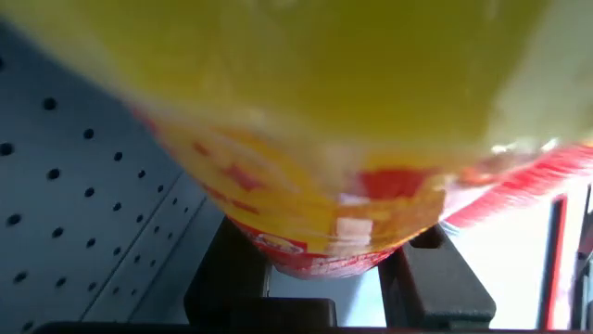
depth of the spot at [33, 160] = 12.9 centimetres
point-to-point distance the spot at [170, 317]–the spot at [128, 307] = 3.2 centimetres
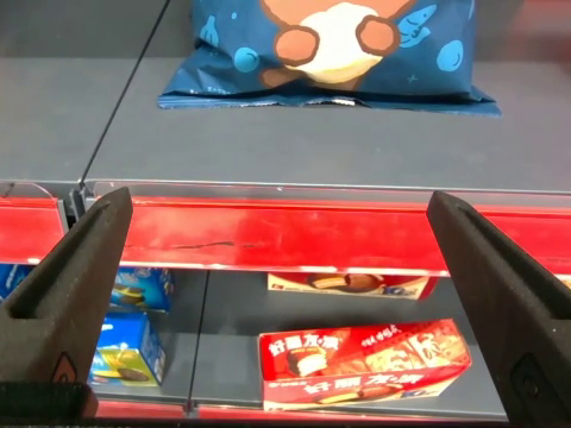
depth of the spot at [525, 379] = 8.4 centimetres
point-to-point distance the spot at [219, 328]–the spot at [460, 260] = 51.7 centimetres
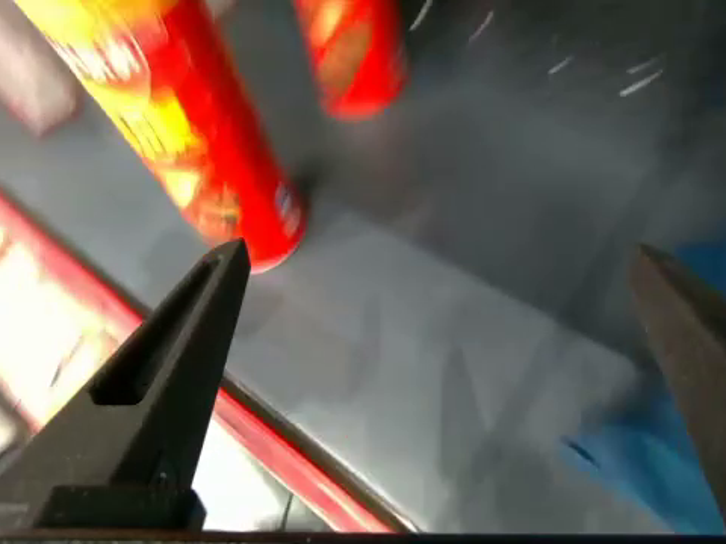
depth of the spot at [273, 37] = 43.8 centimetres
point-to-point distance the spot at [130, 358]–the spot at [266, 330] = 22.6 centimetres
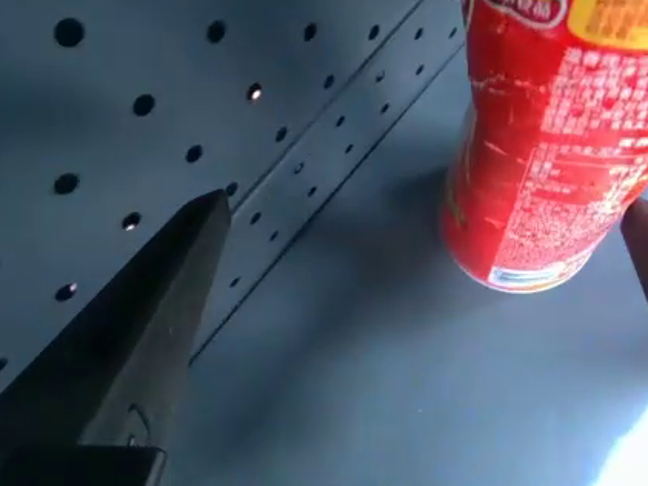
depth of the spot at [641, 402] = 18.4 centimetres
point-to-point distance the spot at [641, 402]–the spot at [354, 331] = 11.7 centimetres
